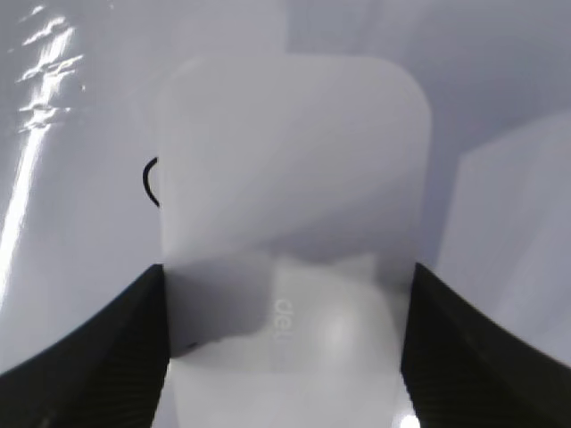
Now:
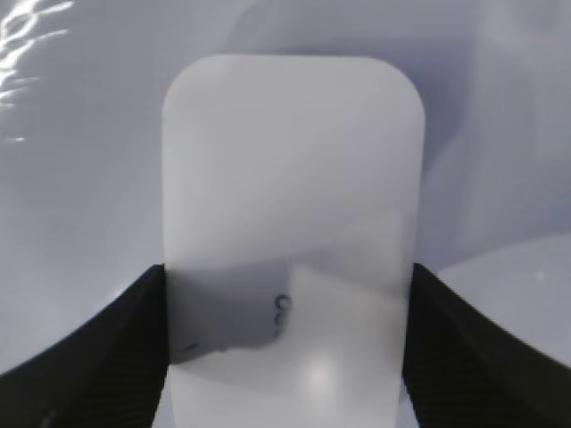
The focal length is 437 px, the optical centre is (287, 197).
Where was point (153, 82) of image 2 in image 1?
[71, 86]
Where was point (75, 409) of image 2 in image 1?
on the gripper
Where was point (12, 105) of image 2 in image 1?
out of view
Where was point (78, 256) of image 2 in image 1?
[48, 228]
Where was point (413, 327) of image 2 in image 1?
on the gripper
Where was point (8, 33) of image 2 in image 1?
out of view
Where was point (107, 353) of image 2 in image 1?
on the gripper
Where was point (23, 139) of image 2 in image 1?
out of view
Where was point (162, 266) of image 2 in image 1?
on the gripper
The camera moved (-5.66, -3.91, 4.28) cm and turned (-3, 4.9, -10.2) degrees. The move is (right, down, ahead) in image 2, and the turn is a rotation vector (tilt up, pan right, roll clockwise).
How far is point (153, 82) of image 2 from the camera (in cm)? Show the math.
In image 1: (71, 86)
Lens distortion: small
With the camera's turn undone = (71, 86) rotated by (3, -4.9, 10.2) degrees = (45, 13)
Shift in x = 45 − 153 = -108 px
Pixels from centre = 45 − 287 = -242 px
Depth = (focal length × move right − pixels from centre × move ahead) / shift = (437 × (-5.66) − (-242) × 4.28) / (-108) = (-2473.42 − (-1035.76)) / (-108) = -1437.66 / (-108) = 13.3 cm
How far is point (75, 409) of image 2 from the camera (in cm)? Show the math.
In image 1: it moves with the camera, so can't triangulate
Depth by eye ≈ 6.4 cm
